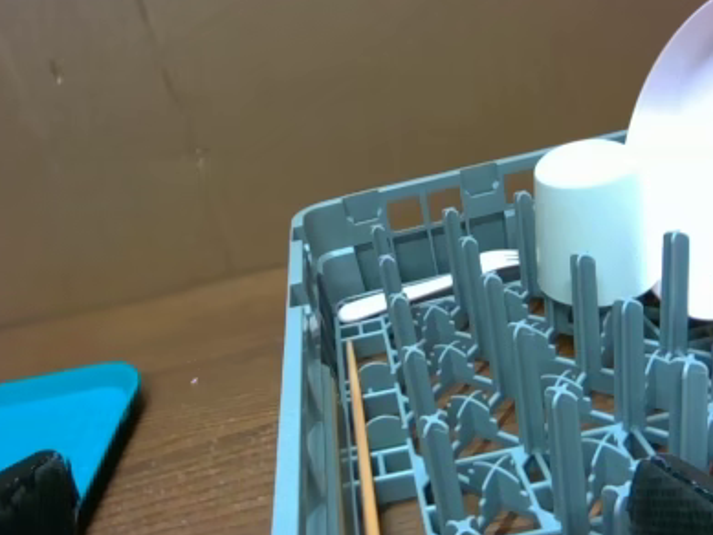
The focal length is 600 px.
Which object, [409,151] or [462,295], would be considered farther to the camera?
[409,151]

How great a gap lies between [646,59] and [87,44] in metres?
0.522

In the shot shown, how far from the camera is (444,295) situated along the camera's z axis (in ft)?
1.572

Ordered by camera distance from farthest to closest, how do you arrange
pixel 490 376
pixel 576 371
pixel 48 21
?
1. pixel 48 21
2. pixel 490 376
3. pixel 576 371

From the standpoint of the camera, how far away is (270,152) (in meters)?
0.589

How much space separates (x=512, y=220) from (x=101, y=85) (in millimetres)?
398

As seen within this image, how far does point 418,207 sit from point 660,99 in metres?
0.205

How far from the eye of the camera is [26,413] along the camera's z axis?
48.9 centimetres

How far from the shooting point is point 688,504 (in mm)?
79

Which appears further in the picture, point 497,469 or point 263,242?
point 263,242

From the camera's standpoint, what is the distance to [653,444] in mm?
308

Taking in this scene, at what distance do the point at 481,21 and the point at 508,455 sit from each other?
39.9cm

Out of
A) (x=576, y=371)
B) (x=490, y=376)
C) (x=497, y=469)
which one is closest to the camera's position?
(x=497, y=469)

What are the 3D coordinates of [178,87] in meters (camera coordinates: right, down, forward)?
(-0.168, -0.171, 0.561)

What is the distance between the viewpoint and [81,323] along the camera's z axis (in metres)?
0.636

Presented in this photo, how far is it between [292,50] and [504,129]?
21.8 cm

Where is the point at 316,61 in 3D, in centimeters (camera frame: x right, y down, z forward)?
(-3.8, -19.2, 55.4)

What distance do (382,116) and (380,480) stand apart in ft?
1.204

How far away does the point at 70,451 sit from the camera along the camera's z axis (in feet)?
1.406

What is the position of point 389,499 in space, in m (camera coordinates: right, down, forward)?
(0.018, 0.126, 0.323)

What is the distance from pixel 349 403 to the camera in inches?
15.30

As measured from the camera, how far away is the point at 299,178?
60.1cm

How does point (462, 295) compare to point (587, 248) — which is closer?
point (587, 248)
